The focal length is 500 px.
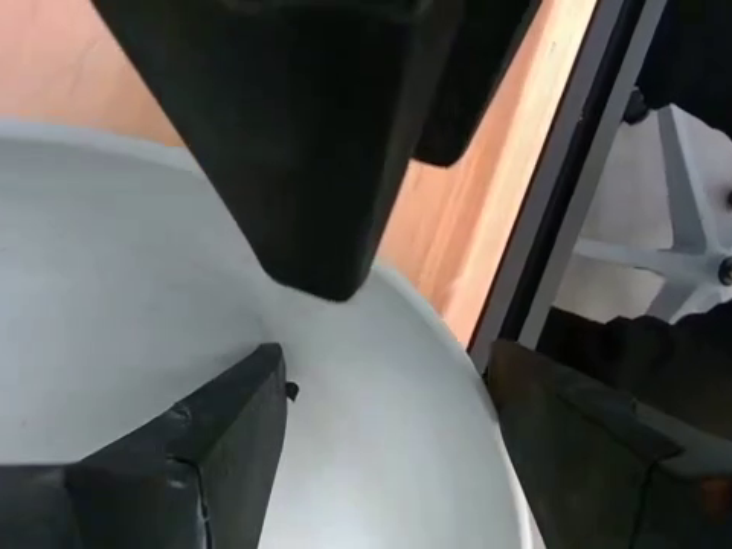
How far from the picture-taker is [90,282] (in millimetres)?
97

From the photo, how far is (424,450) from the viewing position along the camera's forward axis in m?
0.12

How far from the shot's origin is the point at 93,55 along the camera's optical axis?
0.09 metres

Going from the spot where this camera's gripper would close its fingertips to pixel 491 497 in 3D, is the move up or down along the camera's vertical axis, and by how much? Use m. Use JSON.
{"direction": "down", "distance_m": 0.030}

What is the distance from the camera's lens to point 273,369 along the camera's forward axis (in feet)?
0.30

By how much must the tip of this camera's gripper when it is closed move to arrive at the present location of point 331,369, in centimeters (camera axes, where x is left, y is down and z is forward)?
(1.2, 0.2, 0.4)

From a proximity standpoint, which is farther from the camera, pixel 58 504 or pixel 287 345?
pixel 287 345

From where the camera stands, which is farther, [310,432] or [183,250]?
[310,432]

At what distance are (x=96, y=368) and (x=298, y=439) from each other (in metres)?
0.05

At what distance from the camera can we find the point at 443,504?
0.12 m

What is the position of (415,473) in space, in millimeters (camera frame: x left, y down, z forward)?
(-12, 48, 119)

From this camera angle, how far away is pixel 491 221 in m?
0.12

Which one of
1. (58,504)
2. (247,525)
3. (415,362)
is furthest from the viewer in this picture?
(415,362)

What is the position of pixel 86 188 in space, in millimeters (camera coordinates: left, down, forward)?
(48, -15, 83)

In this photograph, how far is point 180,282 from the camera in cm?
10.1

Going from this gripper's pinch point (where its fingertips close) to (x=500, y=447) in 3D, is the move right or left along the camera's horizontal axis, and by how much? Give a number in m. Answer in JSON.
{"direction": "right", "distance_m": 0.025}

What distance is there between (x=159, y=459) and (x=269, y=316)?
52mm

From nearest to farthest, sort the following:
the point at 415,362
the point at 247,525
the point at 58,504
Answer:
the point at 58,504, the point at 247,525, the point at 415,362

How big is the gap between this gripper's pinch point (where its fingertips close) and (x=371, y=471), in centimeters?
3.1

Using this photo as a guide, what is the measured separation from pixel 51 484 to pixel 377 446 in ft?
0.30

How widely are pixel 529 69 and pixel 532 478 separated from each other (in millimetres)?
89

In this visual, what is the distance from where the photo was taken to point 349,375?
0.11m

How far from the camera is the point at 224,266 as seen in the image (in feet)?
0.33

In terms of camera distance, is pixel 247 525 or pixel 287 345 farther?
pixel 287 345

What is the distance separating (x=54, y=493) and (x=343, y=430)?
9.0 centimetres

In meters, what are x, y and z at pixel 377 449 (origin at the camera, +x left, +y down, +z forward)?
(-0.003, 0.042, 0.120)

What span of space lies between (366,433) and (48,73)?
99mm
